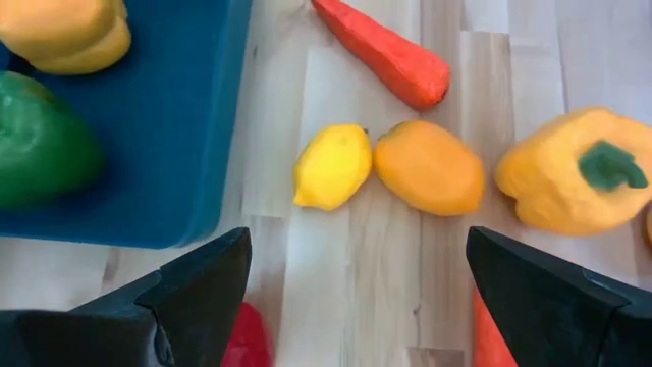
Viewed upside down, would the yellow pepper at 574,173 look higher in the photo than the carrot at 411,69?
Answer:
Yes
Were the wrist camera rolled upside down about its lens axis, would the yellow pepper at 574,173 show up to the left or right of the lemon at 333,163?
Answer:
Left
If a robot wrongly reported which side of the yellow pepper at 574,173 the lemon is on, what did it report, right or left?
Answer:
Right
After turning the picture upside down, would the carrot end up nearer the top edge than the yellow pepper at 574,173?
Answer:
No
